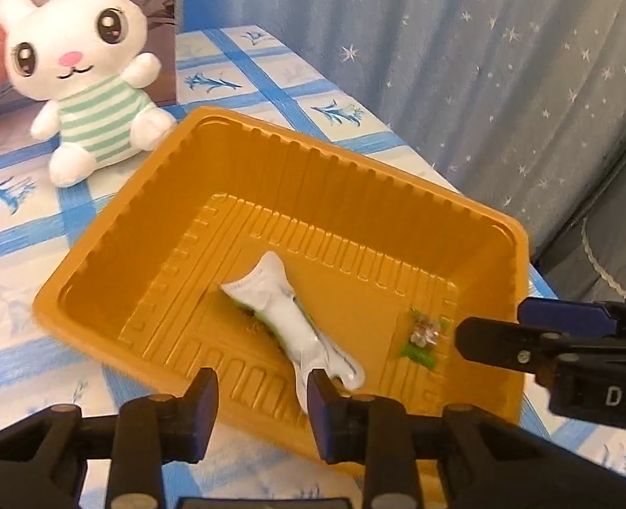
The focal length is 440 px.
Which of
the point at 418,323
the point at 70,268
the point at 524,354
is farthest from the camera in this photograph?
the point at 418,323

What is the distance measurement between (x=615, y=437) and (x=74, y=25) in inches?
21.26

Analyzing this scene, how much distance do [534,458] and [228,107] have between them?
0.444 meters

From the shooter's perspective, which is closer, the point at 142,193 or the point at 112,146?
the point at 142,193

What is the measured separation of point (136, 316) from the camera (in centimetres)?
27.5

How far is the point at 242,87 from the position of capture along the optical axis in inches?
18.82

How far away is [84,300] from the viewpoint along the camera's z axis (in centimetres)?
22.7

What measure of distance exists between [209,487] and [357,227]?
216 mm

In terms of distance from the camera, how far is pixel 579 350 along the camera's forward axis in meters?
0.136

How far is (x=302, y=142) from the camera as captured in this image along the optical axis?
0.318m

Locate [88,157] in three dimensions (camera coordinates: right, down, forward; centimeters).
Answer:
(-18.1, -8.2, 32.3)

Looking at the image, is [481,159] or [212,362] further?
[481,159]

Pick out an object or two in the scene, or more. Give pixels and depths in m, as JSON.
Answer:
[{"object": "white snack packet", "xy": [288, 311], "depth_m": 0.274}, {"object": "small green-wrapped candy", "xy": [422, 338], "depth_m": 0.294}, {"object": "white plush rabbit", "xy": [81, 62], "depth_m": 0.279}, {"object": "orange tray", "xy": [110, 275], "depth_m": 0.247}]

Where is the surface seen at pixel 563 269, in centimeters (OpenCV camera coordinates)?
(74.7, 3.7, 116.4)

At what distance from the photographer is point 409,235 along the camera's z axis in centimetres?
33.6

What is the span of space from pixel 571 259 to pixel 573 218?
0.132 m

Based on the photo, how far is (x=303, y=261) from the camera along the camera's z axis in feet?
1.090

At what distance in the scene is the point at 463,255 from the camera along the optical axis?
1.095 feet
